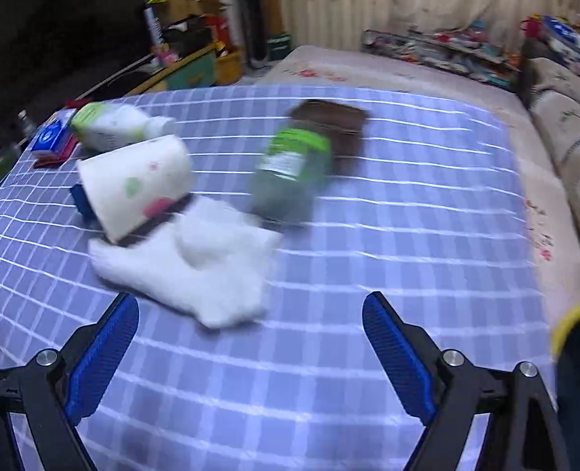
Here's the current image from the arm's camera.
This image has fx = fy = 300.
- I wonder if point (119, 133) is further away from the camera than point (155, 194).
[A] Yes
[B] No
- [A]
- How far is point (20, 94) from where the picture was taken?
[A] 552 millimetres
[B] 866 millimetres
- [B]
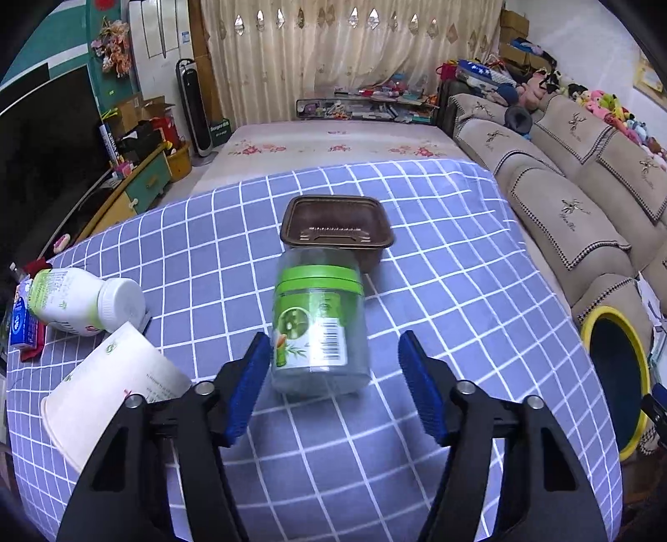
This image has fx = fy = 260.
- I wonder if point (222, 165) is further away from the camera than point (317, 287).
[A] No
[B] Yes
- [B]
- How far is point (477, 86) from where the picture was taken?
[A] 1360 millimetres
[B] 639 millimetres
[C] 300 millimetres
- [A]
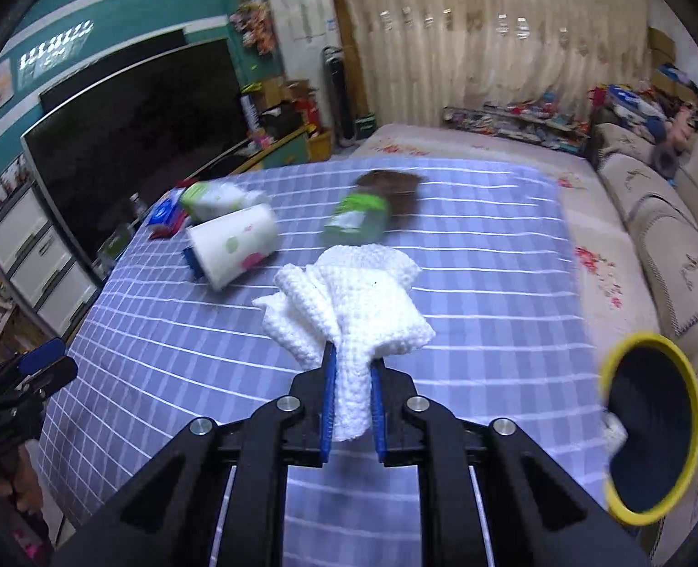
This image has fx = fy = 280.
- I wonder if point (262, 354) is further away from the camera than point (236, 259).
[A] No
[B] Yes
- [A]
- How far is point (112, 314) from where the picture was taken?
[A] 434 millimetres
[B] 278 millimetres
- [B]
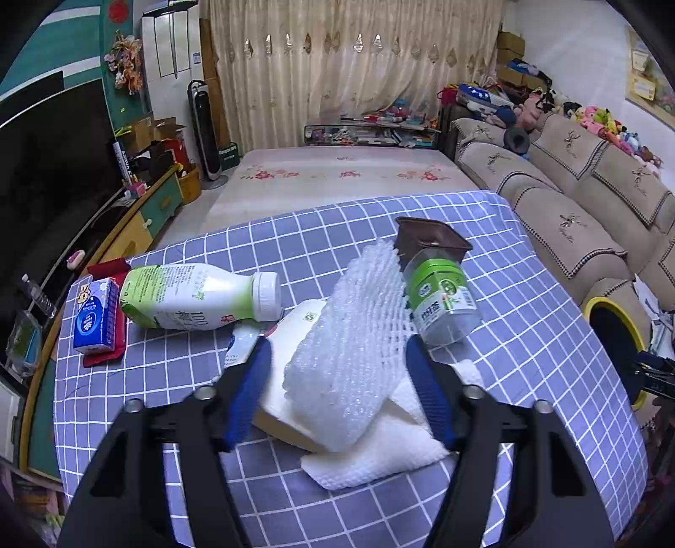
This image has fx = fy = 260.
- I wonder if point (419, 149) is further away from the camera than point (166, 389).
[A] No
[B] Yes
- [B]
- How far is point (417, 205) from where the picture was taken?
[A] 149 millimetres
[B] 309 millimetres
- [B]
